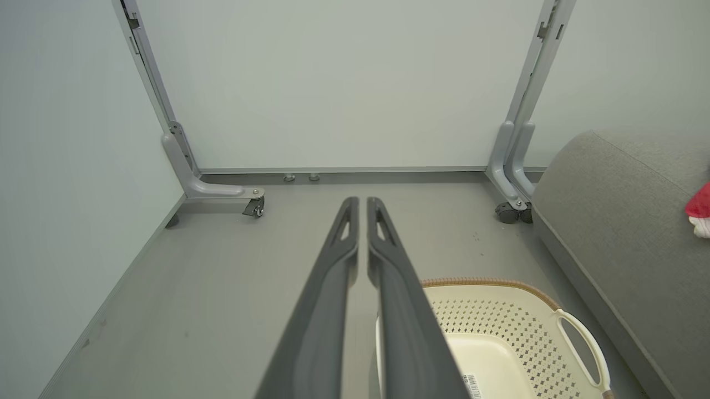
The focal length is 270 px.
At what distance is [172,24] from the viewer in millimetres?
639

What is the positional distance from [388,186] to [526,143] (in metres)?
0.47

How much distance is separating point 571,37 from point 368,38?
0.55 meters

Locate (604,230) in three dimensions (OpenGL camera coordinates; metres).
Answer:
(0.472, -0.037, -0.494)

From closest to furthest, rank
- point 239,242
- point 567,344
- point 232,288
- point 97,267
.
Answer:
point 567,344 < point 97,267 < point 232,288 < point 239,242

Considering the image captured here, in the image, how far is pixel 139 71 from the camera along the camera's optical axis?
596 millimetres

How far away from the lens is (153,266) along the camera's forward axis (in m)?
0.68

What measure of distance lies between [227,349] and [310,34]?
75.5 cm

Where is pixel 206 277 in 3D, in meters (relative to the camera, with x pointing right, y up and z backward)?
(-0.373, -0.165, -0.665)

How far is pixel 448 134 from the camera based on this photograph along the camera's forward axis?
2.815ft

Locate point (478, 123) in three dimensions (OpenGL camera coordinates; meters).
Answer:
(0.385, 0.276, -0.837)

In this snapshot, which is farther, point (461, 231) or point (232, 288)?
point (461, 231)

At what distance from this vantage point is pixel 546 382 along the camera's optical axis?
439mm

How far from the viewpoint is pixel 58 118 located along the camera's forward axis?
0.41m

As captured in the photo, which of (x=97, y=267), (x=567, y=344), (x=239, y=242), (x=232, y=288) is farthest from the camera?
(x=239, y=242)

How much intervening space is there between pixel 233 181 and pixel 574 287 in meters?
1.04

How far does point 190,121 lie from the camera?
0.79m

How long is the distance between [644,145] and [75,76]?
1.04m

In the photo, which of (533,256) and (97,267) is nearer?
(97,267)

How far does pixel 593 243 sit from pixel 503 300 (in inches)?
8.60

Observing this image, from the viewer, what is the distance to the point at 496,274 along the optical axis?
693mm

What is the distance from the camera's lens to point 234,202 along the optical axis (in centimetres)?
87.4

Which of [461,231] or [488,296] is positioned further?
[461,231]
